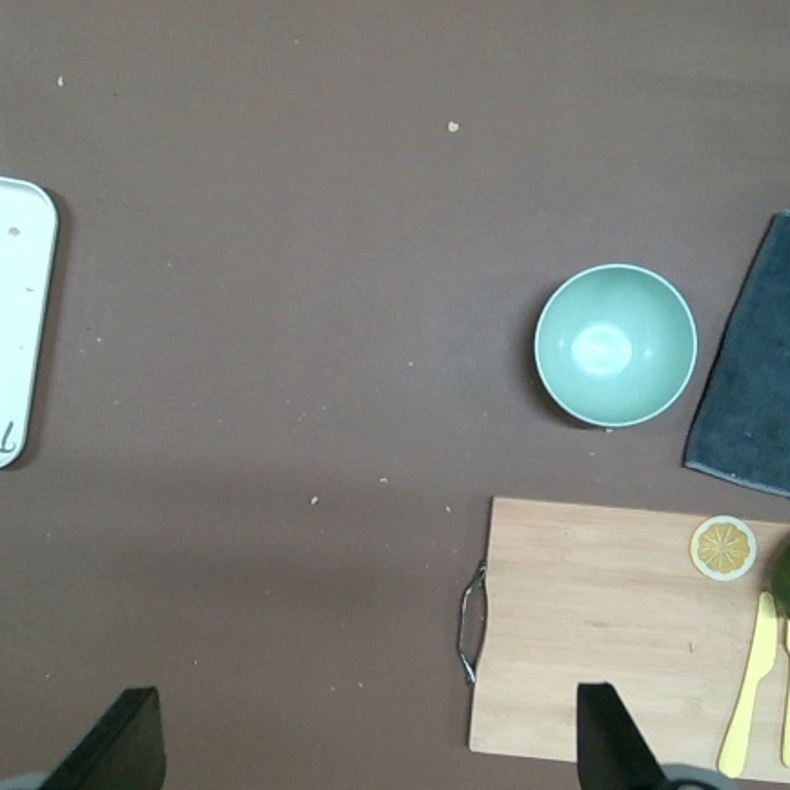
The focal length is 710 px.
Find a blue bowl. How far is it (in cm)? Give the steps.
Location: (617, 328)
Opposite edges: (616, 264), (616, 426)
Size in the image = 426 − 264 = 162 px
Physical size ≈ 13.5 cm
Depth = focal length × physical size ÷ size in the image = 710 × 13.5 ÷ 162 = 59.2 cm
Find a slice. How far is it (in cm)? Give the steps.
Location: (723, 546)
Opposite edges: (690, 547), (756, 547)
Size in the image = 756 − 690 = 66 px
Physical size ≈ 5.8 cm
Depth = focal length × physical size ÷ size in the image = 710 × 5.8 ÷ 66 = 62.4 cm
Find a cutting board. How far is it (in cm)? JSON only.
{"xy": [597, 596], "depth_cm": 62.9}
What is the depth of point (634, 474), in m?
0.634
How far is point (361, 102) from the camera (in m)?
0.622
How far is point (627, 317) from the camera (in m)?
0.608
